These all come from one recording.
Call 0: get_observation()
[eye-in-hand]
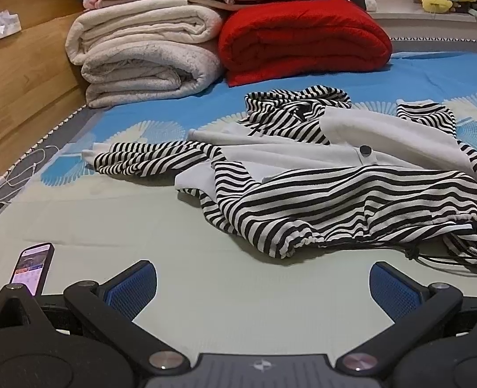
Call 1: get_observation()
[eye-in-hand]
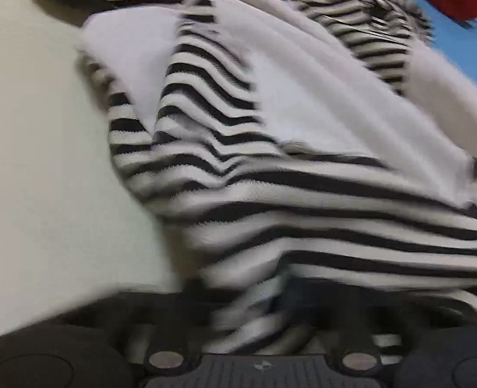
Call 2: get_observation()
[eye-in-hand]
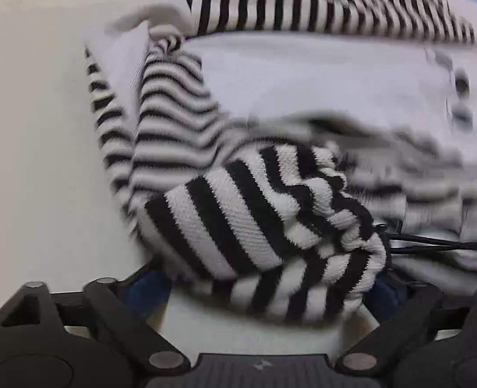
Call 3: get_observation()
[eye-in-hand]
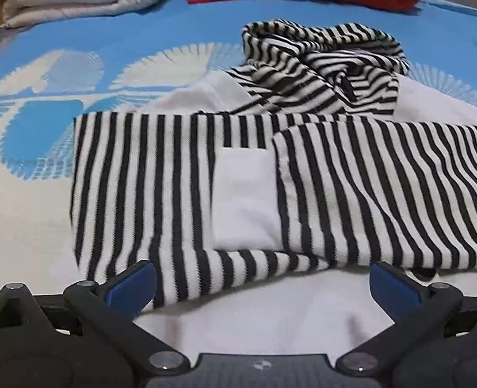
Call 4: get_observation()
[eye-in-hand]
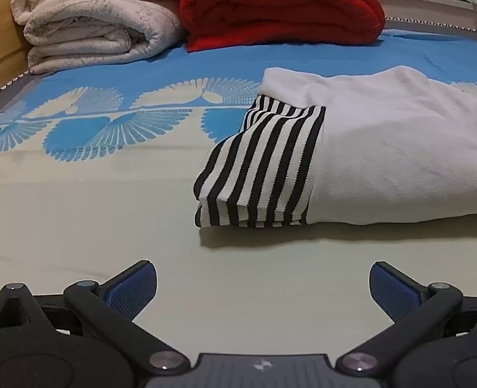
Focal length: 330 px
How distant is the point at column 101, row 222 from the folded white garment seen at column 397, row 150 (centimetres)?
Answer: 28 cm
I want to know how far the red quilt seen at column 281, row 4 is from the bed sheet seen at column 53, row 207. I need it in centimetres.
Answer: 71 cm
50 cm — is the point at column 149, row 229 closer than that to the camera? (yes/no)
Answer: Yes
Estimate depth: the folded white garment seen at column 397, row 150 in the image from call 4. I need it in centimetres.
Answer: 23 cm
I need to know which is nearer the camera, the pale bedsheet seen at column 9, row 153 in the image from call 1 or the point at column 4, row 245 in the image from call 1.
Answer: The point at column 4, row 245 in the image from call 1
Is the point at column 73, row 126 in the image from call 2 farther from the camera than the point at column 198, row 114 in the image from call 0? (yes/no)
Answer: No
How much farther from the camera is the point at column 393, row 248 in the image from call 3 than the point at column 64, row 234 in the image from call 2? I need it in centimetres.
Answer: 4 cm
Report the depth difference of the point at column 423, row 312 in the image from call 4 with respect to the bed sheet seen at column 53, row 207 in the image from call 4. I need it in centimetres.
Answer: -27 cm
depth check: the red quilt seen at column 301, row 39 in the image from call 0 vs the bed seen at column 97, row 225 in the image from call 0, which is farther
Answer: The red quilt
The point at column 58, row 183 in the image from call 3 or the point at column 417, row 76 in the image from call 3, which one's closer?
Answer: The point at column 58, row 183 in the image from call 3
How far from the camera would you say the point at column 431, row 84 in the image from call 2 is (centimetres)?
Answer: 24 cm
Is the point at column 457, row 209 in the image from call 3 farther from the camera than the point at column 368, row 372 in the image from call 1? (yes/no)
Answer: Yes
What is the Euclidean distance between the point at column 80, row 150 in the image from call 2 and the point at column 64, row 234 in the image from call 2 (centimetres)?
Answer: 6 cm
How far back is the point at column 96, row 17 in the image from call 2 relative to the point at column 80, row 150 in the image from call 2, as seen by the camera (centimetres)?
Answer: 8 cm
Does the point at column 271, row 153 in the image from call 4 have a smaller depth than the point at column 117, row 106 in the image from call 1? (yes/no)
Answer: No
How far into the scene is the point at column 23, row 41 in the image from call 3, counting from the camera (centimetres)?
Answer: 58 cm
